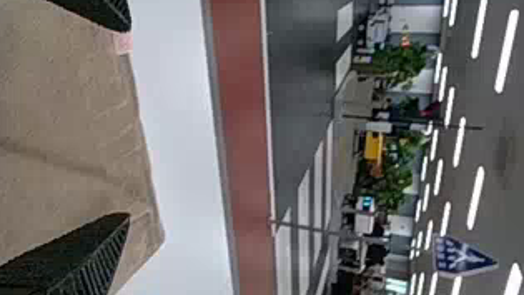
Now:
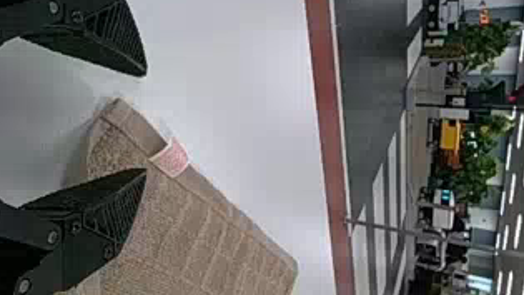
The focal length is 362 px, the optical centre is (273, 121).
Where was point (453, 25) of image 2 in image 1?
[379, 45]
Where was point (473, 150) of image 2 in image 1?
[393, 161]
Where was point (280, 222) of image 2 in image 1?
[168, 173]
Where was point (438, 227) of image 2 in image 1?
[359, 232]
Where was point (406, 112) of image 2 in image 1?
[334, 122]
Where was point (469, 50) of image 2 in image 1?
[392, 69]
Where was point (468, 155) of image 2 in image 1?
[389, 166]
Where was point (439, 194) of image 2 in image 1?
[361, 200]
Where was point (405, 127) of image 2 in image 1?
[331, 136]
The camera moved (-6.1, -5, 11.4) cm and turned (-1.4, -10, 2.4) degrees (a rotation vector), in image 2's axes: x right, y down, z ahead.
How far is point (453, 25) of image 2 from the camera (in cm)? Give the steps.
Same point in image 1: (379, 45)
Lens distortion: small
With the camera's turn undone = (379, 45) rotated by (1.4, 10, -2.4) degrees = (449, 24)
Parallax in x = 449 - 453 = -4 px, too small to triangulate
Depth by eye: about 838.1 cm
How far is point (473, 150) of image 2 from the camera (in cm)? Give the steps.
Same point in image 1: (393, 161)
Lens distortion: small
With the camera's turn undone = (393, 161) rotated by (1.4, 10, -2.4) degrees = (469, 148)
Parallax in x = 469 - 473 = -4 px, too small to triangulate
Depth by eye: about 1060.0 cm
